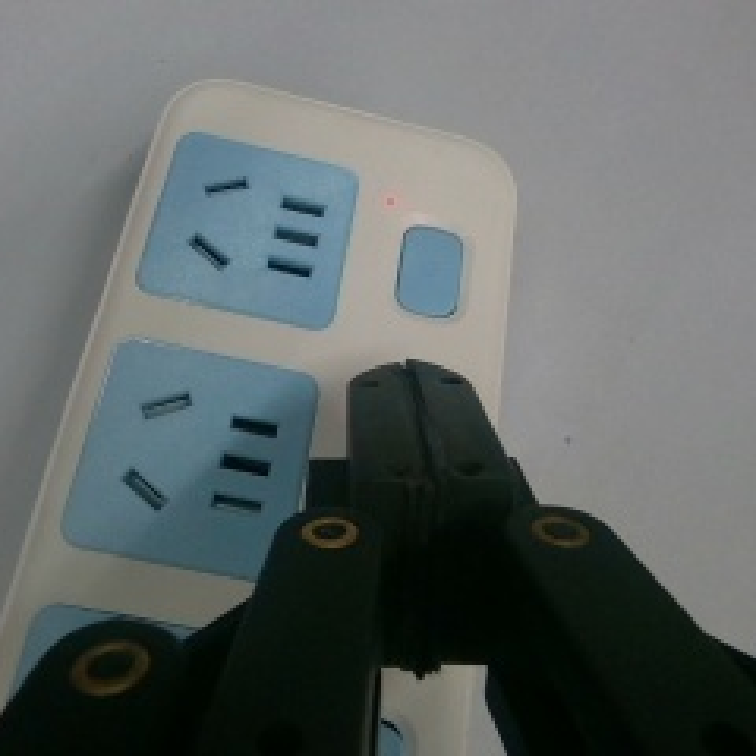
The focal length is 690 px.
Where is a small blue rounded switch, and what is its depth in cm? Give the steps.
Position in the image: (429, 272)
Opposite edges: (398, 272), (461, 272)
Span in pixels = 461 - 398 = 63 px
Actual span: about 1.2 cm
Depth = focal length * actual span / span in pixels = 690 * 1.2 / 63 = 13.1 cm
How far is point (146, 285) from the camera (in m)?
0.115
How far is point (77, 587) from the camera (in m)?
0.099
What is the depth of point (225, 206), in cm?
12.2
